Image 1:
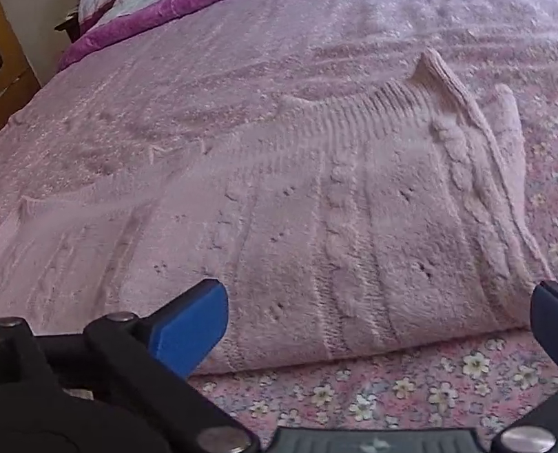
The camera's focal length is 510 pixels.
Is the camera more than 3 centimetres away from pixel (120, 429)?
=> Yep.
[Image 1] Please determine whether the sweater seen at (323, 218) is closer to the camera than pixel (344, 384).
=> Nope.
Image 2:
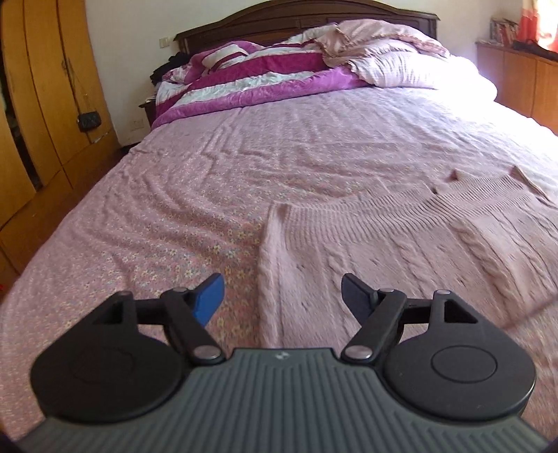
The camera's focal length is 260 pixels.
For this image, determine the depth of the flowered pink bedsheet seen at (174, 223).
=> About 39.7 centimetres.
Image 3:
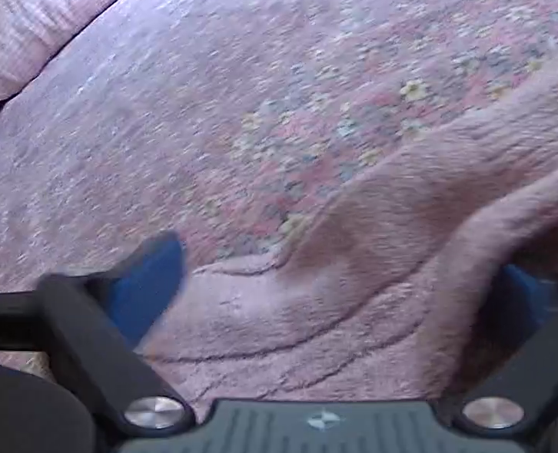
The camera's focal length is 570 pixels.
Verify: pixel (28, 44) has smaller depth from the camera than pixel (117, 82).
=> Nope.
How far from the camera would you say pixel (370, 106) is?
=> About 21.7 centimetres.
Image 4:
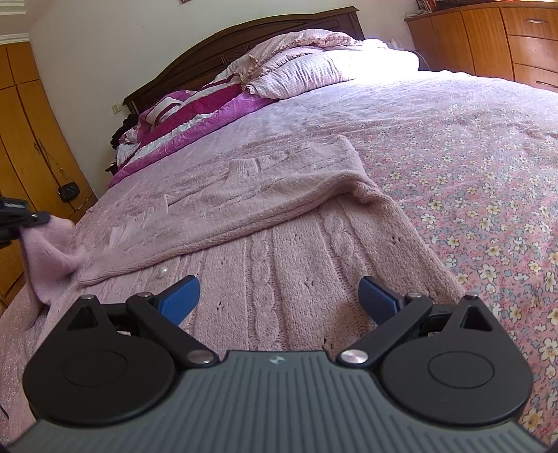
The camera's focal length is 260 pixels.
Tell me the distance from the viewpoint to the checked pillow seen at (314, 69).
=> About 114.4 centimetres.
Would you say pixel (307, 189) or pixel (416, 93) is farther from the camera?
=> Pixel (416, 93).
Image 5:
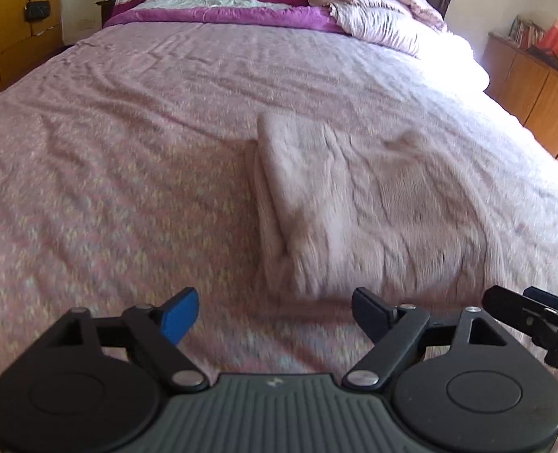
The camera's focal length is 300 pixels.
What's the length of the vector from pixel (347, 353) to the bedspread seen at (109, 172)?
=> About 27.7 centimetres.
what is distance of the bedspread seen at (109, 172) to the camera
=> About 27.1 centimetres.
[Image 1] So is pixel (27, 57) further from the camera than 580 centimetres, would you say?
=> Nope.
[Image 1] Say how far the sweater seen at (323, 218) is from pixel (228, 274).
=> About 6.3 centimetres.
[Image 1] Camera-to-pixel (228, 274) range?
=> About 28.6 centimetres.
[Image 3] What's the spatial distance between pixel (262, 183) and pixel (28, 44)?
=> About 101.3 centimetres.
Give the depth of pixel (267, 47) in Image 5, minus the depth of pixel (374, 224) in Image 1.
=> 46.3 centimetres.
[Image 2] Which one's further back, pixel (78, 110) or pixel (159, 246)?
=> Pixel (78, 110).
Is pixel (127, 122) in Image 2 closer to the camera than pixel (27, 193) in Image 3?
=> Nope.
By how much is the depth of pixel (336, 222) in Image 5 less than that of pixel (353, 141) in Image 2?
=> 34.3 centimetres.
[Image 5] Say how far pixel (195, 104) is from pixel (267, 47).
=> About 46.2 centimetres.
